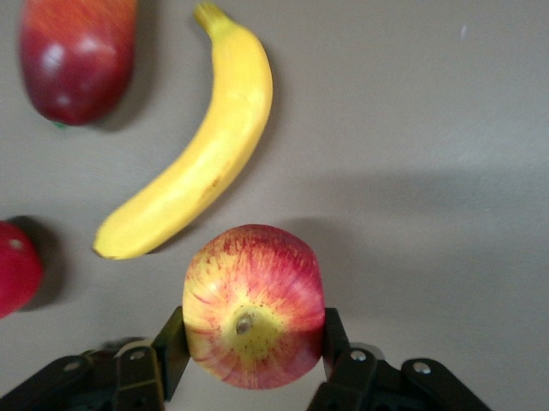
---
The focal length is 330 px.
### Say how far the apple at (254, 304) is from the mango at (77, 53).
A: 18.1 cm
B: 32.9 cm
A

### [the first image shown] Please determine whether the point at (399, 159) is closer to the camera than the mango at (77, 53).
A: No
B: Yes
A

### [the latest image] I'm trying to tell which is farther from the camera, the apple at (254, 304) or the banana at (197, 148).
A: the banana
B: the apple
A

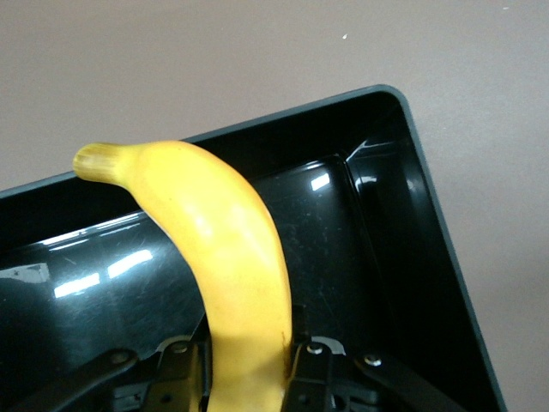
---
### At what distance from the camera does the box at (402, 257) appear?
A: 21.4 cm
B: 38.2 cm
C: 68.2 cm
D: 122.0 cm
A

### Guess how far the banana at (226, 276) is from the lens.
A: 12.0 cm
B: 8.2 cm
A

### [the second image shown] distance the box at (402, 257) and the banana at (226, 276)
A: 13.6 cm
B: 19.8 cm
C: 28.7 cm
A

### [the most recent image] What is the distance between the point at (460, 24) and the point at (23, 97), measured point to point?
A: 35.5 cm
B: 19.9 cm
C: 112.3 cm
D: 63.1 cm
A

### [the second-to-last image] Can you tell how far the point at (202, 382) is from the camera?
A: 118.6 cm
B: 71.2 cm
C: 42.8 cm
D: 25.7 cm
D

